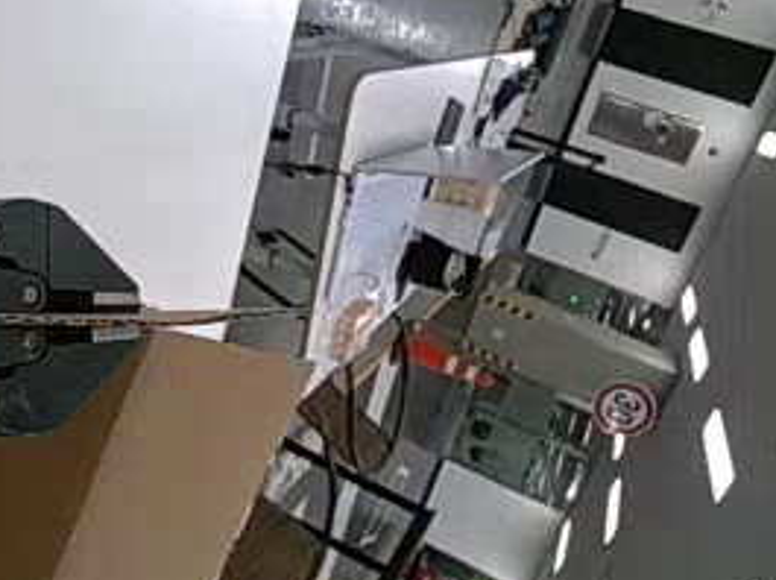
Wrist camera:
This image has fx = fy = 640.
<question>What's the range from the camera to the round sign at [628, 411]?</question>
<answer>189.7 in.</answer>
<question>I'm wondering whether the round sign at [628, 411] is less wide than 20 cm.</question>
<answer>No.</answer>
